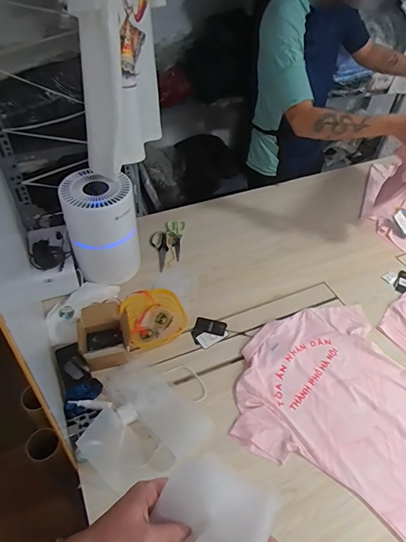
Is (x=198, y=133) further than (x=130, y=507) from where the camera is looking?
Yes

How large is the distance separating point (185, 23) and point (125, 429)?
2037 mm

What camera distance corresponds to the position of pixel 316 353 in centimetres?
105.3

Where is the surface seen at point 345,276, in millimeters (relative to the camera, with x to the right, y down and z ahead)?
(466, 19, 1247)

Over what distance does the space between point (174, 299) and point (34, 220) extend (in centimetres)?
57.9

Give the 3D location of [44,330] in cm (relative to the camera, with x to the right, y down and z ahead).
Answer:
(-43.7, 16.2, 104.5)

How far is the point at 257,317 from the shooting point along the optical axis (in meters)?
1.128

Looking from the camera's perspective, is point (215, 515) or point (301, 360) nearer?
point (215, 515)

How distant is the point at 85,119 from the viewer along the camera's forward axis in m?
1.037

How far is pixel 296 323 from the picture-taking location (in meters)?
1.107

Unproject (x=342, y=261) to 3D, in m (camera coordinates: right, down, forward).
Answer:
(0.479, -0.033, 1.305)

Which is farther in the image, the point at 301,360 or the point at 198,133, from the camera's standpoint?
the point at 198,133

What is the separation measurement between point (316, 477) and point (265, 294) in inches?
20.58

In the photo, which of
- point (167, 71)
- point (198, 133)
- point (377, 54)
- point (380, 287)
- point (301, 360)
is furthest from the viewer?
point (198, 133)

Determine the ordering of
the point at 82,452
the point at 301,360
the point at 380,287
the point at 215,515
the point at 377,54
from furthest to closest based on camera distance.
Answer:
the point at 377,54 → the point at 380,287 → the point at 301,360 → the point at 82,452 → the point at 215,515

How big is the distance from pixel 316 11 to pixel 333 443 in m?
1.320

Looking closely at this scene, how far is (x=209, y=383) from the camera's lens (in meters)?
0.991

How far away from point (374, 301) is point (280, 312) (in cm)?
30.1

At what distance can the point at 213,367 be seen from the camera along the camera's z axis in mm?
1025

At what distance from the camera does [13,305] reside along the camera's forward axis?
1120mm

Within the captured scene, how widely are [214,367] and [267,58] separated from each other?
3.173 ft

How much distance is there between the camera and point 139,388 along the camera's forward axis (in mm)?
965

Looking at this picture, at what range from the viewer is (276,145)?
1.475m
